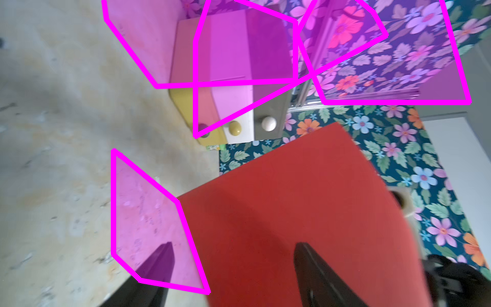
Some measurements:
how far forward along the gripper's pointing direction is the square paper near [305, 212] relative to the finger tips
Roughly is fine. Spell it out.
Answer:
One inch.
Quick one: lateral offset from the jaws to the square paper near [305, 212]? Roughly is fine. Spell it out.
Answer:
Two inches to the right.
